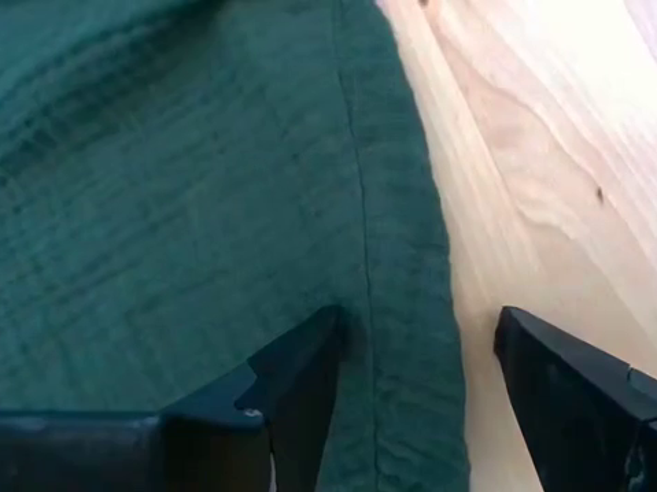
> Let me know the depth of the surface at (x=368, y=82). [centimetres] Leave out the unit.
11.5
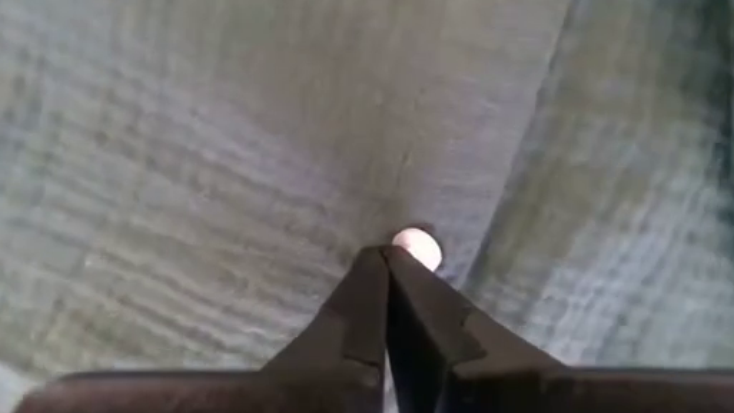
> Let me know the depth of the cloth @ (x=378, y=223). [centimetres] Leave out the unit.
10.7
